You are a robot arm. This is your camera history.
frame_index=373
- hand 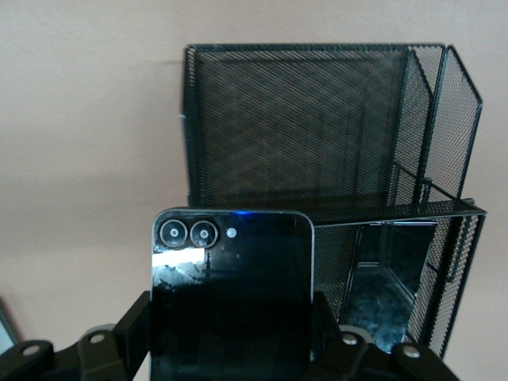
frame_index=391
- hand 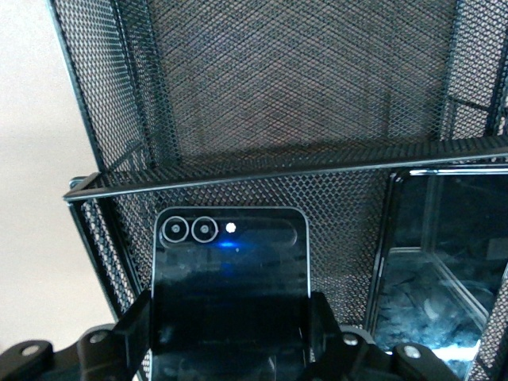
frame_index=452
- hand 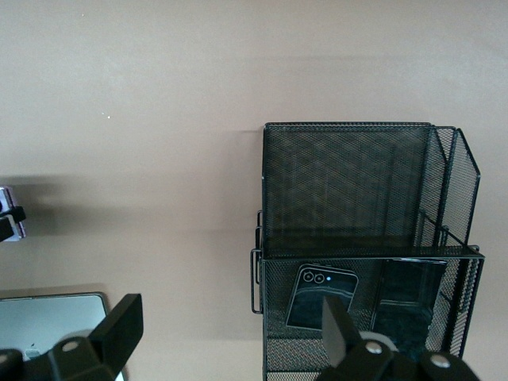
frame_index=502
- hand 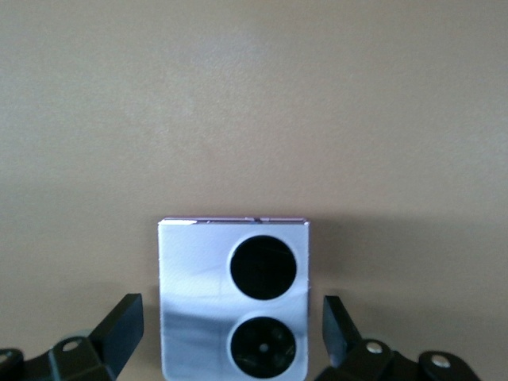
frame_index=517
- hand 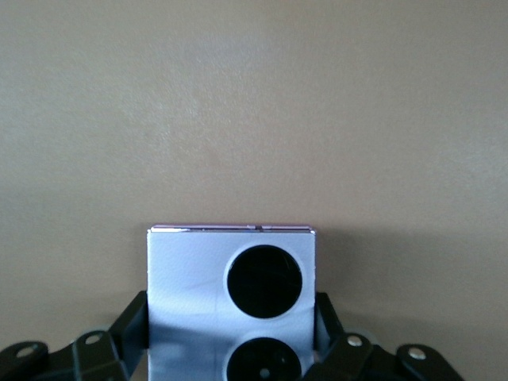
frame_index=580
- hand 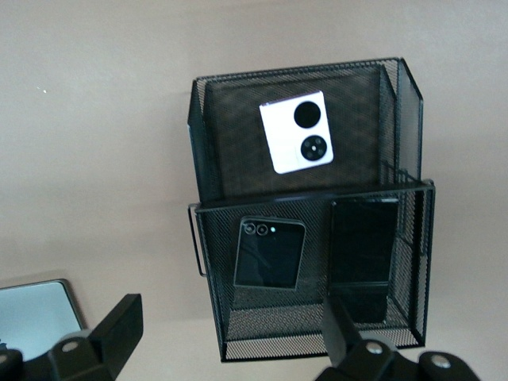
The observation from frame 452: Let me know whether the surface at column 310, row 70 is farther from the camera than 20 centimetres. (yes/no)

Yes.

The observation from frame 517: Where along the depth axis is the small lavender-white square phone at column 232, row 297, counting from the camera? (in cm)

13.1

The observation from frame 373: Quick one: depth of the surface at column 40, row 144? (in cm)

33.8

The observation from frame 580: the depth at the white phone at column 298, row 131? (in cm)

42.2

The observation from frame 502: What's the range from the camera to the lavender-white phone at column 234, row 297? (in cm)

14.8

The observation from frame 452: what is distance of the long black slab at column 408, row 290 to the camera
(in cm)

36.7

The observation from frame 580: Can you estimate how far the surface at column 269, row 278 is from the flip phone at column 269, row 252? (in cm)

3.4

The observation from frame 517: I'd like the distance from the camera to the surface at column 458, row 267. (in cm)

14.9

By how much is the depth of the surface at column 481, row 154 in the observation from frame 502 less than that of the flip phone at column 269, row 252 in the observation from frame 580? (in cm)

18.6

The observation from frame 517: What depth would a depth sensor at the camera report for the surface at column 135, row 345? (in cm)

12.6

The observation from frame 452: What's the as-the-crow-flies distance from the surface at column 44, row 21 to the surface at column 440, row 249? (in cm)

58.6

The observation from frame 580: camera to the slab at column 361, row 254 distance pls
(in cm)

34.6

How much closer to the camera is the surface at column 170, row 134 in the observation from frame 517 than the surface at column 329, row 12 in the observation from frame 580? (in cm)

25.1

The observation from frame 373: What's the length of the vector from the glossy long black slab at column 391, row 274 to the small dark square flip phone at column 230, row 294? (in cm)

20.0

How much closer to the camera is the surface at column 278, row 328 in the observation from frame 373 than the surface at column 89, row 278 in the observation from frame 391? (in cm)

18.4

